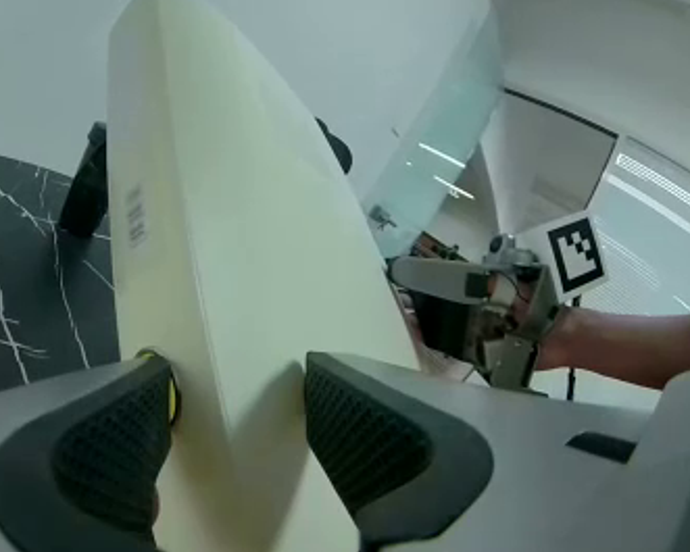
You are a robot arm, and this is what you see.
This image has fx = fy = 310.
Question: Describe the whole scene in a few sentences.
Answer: Two dark, textured gripper fingers reach in from the bottom of the view, on either side of a large pale cream object. On the right, a person's arm extends toward a mechanical device with a black and white marker attached. A dark surface with white veins is visible on the left, with pale walls and glass-like surfaces in the background.

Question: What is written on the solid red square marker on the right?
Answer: The marker on the right isn't solid red; it has a black and white blocky pattern.

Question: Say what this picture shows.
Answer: A gripper's view of a large cream-coloured object between its dark fingers, with a person's arm and a mechanical device carrying a patterned marker off to the right.

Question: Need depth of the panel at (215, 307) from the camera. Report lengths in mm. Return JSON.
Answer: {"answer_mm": 90}

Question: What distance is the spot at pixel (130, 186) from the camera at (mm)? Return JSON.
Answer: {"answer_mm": 91}

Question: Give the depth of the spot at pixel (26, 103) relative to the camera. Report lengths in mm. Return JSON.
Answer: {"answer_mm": 425}

